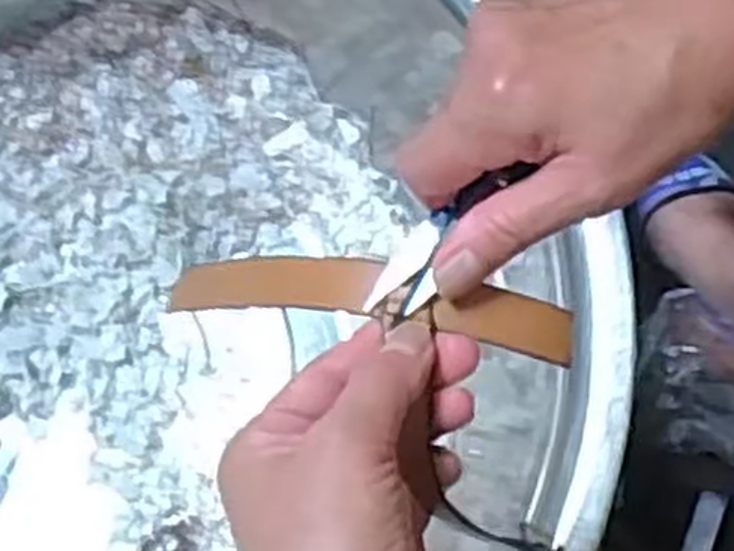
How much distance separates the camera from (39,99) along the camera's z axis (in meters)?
0.81

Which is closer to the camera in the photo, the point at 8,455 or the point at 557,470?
the point at 557,470

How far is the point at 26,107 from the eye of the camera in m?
0.81

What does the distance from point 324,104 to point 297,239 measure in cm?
10.2

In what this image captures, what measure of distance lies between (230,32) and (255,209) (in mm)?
133

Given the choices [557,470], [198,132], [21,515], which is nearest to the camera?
[557,470]

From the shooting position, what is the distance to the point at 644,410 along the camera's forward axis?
0.60 meters

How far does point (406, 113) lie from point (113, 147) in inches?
8.72

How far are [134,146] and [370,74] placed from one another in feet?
0.61

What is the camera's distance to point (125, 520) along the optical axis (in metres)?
0.72

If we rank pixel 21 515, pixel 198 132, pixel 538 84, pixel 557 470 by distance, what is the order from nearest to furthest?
1. pixel 538 84
2. pixel 557 470
3. pixel 21 515
4. pixel 198 132

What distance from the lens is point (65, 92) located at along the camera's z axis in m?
0.81

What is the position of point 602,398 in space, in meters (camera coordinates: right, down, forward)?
(0.127, 0.066, 0.571)

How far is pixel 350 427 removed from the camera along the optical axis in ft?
0.95

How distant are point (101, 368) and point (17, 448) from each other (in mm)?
78

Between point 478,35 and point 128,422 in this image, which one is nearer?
point 478,35

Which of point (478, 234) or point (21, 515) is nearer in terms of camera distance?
point (478, 234)

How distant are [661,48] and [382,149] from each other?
0.48 meters

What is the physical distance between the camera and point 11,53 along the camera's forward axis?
0.81 metres

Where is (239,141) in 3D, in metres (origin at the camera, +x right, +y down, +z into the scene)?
(-0.095, -0.099, 0.797)

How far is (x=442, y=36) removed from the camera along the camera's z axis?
0.69m

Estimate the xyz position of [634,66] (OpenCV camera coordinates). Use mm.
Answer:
(76, -60, 305)

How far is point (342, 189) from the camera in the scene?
0.80 m
